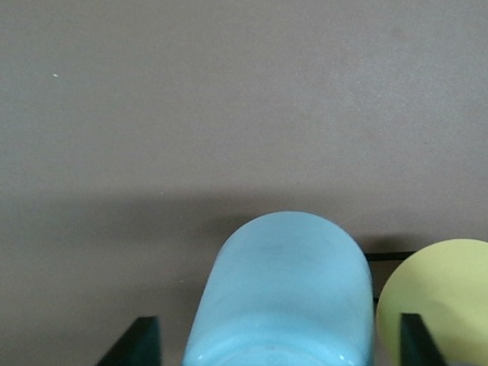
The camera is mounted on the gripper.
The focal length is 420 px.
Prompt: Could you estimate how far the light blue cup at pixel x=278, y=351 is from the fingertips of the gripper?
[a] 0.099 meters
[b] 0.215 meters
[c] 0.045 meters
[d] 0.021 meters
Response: c

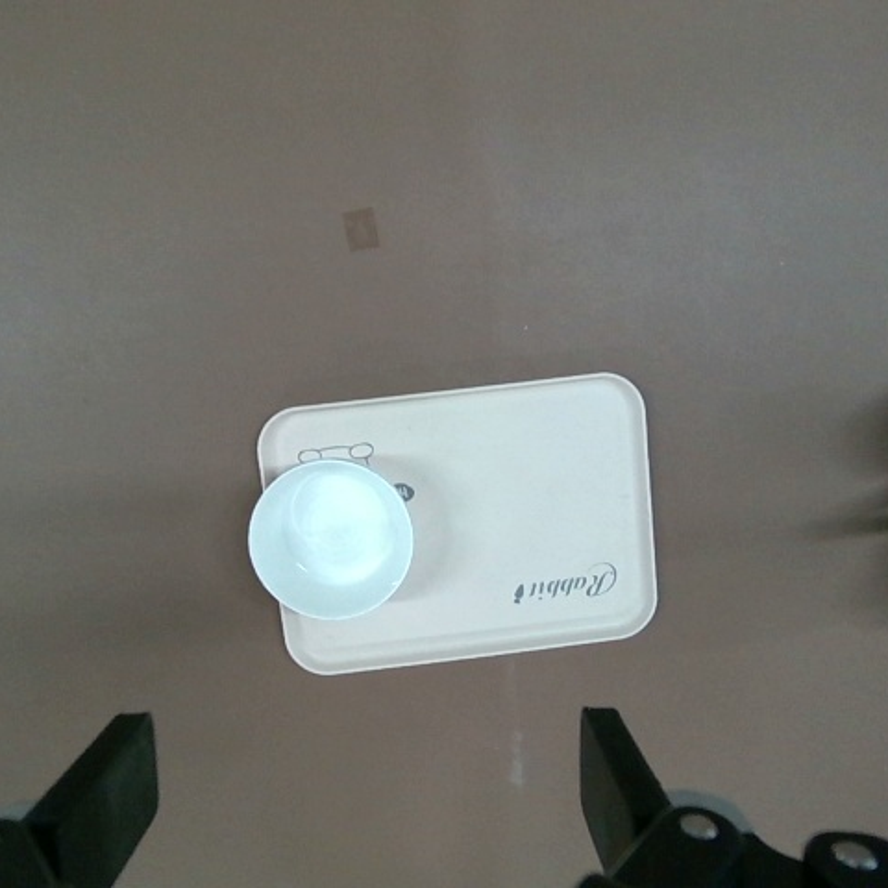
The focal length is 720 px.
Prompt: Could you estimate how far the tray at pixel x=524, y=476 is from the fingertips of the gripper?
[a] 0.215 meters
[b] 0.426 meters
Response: b

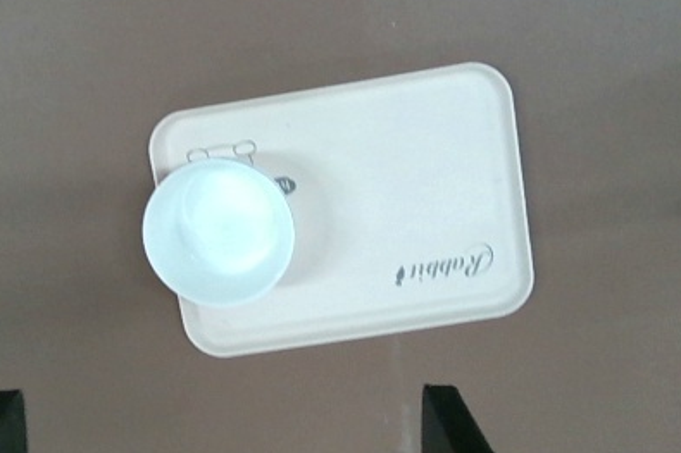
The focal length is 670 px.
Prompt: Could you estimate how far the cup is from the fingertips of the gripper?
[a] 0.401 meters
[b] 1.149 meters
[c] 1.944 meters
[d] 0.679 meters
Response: a

